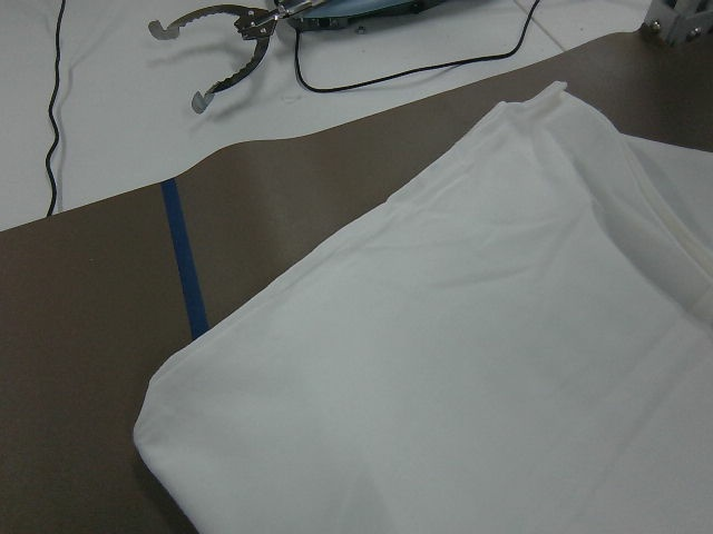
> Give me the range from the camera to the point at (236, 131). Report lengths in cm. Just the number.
52.8
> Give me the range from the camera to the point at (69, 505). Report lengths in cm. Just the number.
24.3
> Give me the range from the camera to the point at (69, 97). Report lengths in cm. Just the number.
57.6
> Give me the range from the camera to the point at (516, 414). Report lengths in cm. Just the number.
24.7
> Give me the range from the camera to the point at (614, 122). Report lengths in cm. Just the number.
34.6
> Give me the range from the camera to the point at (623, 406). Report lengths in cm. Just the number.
24.5
